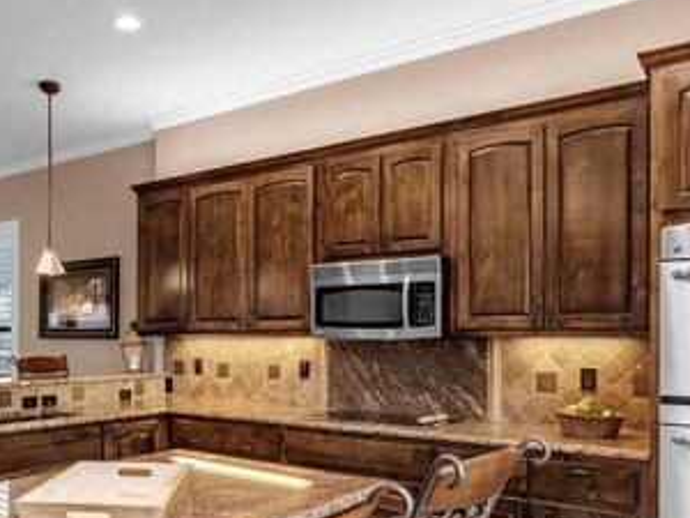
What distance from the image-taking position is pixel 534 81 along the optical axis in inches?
159

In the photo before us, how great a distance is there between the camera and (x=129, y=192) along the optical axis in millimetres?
5536

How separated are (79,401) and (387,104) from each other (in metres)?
2.59

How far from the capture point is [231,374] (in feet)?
15.8

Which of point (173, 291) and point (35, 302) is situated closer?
point (173, 291)

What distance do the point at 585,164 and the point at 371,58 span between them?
1.54 meters

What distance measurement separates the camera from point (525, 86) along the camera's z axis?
406 cm

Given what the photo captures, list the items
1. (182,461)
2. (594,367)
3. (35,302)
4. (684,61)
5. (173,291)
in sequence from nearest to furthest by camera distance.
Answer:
(182,461), (684,61), (594,367), (173,291), (35,302)

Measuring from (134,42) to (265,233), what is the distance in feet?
4.36

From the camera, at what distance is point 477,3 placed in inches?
154

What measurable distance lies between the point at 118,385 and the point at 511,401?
2.39m

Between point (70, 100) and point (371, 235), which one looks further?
point (70, 100)

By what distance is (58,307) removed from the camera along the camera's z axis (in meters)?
5.80

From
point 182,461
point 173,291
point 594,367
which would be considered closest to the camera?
point 182,461

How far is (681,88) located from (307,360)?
2439mm

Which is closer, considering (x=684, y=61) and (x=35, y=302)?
(x=684, y=61)

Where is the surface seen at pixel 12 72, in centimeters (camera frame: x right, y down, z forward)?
(-208, -117, 429)

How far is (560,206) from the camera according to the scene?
3533 millimetres

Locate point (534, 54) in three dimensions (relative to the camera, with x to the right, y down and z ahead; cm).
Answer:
(93, -103, 406)

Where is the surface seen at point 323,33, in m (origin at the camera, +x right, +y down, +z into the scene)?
(-0.15, -1.22, 4.12)

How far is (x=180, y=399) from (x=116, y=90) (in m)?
2.16

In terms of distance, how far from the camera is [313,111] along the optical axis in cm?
474

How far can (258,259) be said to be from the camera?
4393 mm
